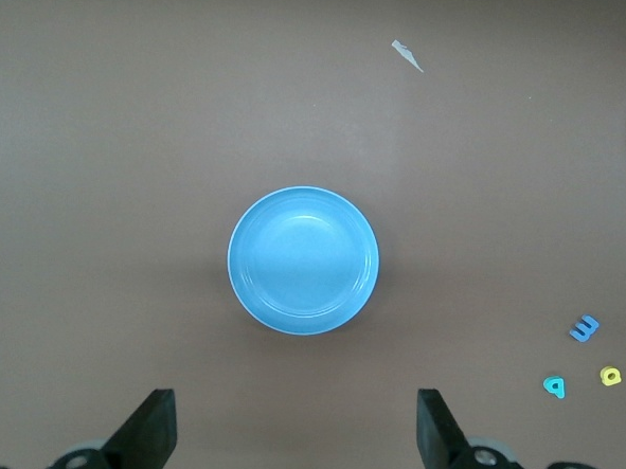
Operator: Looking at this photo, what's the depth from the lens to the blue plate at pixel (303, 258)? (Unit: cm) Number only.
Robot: 55.1
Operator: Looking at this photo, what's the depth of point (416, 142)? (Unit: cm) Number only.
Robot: 54.4
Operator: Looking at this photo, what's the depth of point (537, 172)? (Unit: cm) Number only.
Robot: 54.7
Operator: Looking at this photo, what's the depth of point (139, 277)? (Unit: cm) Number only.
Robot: 56.1
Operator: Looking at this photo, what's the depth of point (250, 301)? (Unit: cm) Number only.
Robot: 54.6
